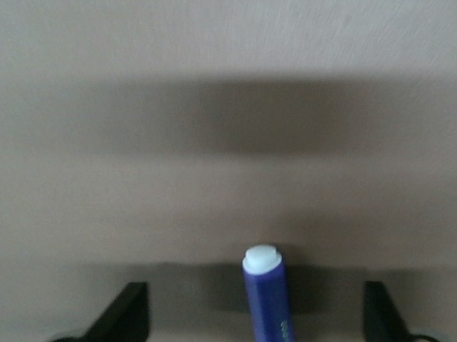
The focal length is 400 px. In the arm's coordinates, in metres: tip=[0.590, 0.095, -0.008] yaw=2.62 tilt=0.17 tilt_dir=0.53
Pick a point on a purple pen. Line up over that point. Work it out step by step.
Purple pen: at (262, 262)
Where the gripper would land: (255, 294)
Offset right in the picture ~ 0.005 m
Offset up in the picture ~ 0.020 m
Picture right, in the arm's axes = (cos(yaw), sin(yaw)) = (cos(2.62), sin(2.62)) = (-0.867, 0.498)
Picture up, in the arm's axes = (-sin(yaw), cos(yaw)) = (-0.498, -0.867)
Move = offset right * picture right + offset up * picture up = 0.005 * (-0.867, 0.498) + 0.020 * (-0.498, -0.867) = (-0.014, -0.015) m
New position = tip + move = (0.590, 0.095) + (-0.014, -0.015) = (0.576, 0.080) m
Distance to move = sqrt((-0.014)**2 + (-0.015)**2) = 0.021 m
Lined up before moving (within 0.02 m)? 0.021 >= 0.02, so no
